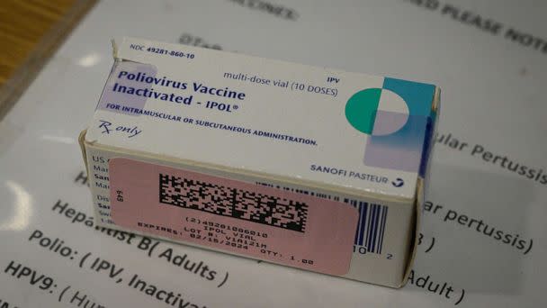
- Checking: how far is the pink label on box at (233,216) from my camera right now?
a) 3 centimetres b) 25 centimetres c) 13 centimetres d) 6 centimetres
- b) 25 centimetres
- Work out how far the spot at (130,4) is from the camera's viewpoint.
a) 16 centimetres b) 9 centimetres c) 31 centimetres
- c) 31 centimetres
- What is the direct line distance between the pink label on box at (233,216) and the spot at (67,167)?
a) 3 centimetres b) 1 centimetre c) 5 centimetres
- c) 5 centimetres
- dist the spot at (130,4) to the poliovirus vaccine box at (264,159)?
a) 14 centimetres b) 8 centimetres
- b) 8 centimetres
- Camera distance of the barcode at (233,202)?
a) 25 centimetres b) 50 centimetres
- a) 25 centimetres
